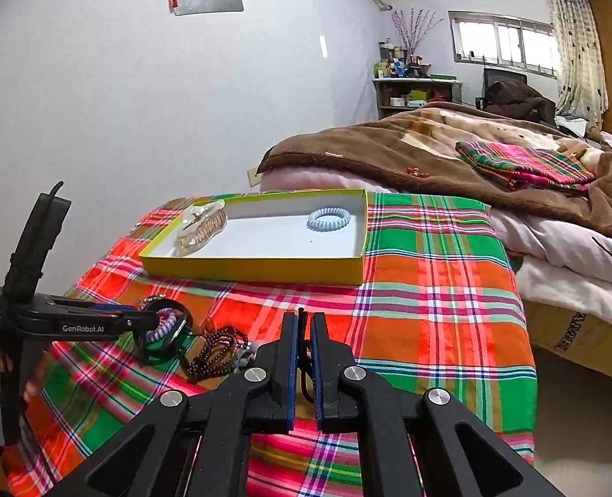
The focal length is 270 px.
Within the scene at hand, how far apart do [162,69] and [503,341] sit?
4.139 ft

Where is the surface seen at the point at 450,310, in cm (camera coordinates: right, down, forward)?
(12.3, 5.2, 20.3)

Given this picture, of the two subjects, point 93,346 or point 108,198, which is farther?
point 108,198

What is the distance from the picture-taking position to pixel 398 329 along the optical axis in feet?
0.65

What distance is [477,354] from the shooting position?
16.2 cm

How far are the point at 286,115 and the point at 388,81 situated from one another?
119.7 centimetres

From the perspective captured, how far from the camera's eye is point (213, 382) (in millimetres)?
184

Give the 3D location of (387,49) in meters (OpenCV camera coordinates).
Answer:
(0.779, -1.874, 1.954)

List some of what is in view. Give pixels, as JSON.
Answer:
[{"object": "black cord", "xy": [304, 344]}]

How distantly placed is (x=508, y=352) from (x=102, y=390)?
13.82 inches

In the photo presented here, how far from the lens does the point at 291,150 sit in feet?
2.04

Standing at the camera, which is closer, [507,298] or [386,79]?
[507,298]

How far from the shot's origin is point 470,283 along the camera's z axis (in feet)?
0.72

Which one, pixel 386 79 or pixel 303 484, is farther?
pixel 386 79

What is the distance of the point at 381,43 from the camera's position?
6.368 feet

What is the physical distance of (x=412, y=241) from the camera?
29.1cm

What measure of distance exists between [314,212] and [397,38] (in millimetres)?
2619

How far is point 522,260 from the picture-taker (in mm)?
374
